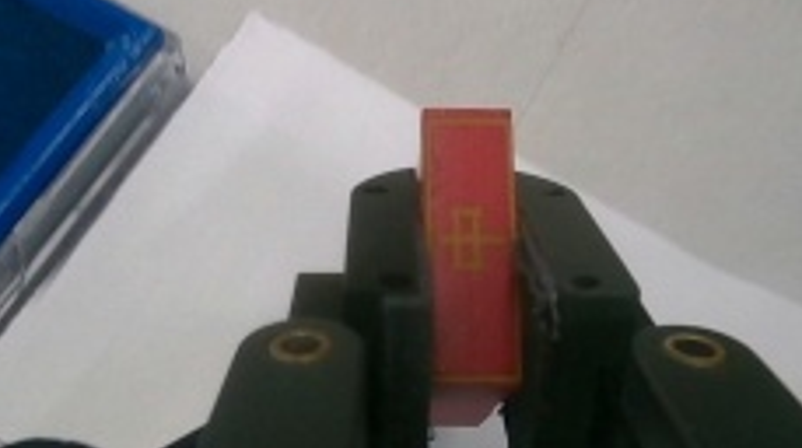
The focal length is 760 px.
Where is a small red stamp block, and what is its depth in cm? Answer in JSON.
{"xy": [467, 264], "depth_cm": 10.1}
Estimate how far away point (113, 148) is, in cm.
15.0
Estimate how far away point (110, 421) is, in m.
0.139
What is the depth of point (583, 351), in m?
0.085
